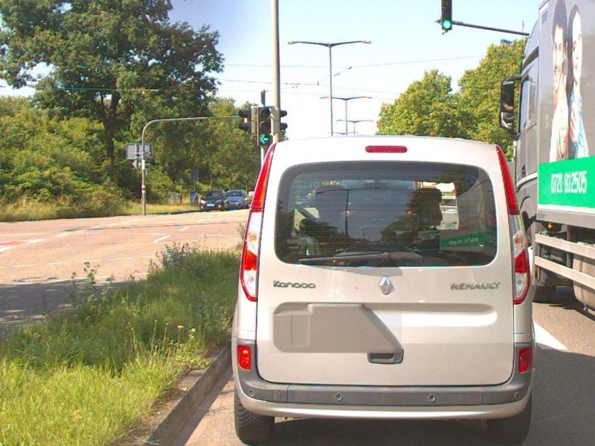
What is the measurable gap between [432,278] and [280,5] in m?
19.3

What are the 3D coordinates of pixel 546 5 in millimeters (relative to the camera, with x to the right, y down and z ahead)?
(3023, -2517, 11008)

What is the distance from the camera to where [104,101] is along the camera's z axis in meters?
72.5

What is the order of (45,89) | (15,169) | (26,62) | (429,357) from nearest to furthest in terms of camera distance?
1. (429,357)
2. (15,169)
3. (26,62)
4. (45,89)

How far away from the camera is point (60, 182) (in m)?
51.0

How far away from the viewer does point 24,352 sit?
7.37 meters

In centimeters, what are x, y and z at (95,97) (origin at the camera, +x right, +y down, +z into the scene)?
(-1532, -911, 7128)

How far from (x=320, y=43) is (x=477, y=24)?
3613 cm

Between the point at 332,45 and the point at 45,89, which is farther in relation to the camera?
the point at 45,89

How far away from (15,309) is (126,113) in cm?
6283

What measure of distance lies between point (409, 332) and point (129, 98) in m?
63.8

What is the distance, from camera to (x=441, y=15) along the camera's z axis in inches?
906

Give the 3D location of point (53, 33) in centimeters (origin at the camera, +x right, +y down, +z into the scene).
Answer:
(-1840, -1372, 7111)

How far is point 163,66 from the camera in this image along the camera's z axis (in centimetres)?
7388

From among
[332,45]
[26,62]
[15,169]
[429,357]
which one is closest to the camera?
[429,357]

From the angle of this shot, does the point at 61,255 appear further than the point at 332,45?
No

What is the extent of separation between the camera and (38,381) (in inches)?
237

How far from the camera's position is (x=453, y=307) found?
4.96m

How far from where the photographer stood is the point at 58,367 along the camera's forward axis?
21.8ft

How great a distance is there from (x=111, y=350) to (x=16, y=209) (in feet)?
138

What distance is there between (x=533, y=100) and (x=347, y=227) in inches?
236

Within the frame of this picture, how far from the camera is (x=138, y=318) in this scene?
27.0 feet
